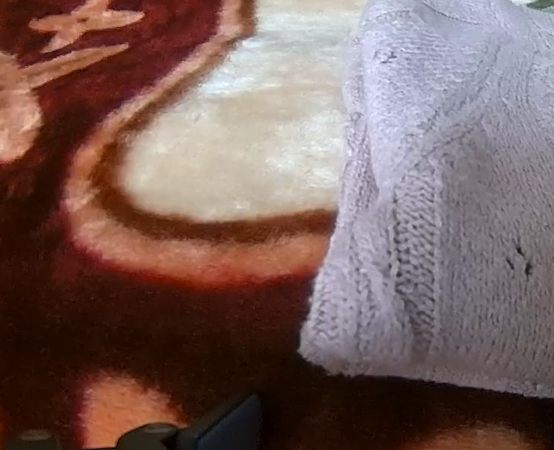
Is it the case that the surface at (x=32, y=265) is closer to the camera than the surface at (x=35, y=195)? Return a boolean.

true

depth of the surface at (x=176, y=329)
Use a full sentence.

Measured from the camera, the surface at (x=176, y=329) is 7.1 inches away.

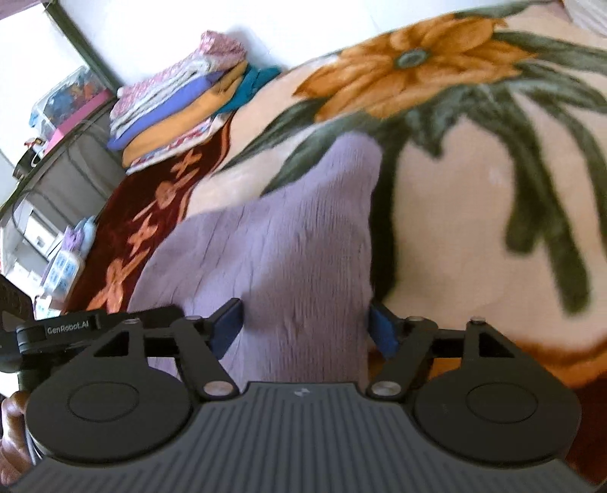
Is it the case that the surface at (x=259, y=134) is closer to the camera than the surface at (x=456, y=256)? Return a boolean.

false

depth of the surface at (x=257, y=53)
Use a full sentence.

Measured from the camera, the surface at (x=257, y=53) is 29.5 inches away.

